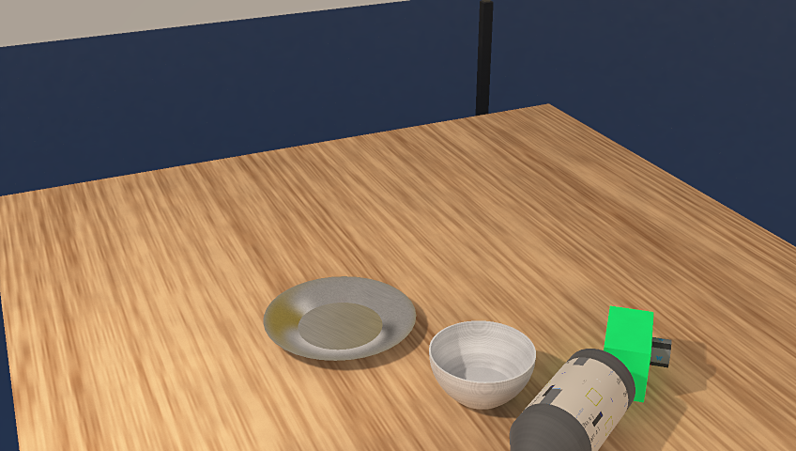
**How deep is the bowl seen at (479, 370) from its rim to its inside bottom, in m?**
0.037

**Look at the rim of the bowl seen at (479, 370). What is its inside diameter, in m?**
0.084

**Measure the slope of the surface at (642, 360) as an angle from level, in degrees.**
90

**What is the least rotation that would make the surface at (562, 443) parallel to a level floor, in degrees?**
48

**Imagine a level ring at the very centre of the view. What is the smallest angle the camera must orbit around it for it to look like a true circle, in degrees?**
62

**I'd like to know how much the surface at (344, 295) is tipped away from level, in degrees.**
28

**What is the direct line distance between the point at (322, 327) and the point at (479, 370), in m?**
0.155

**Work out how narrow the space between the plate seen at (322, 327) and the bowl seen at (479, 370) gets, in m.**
0.045

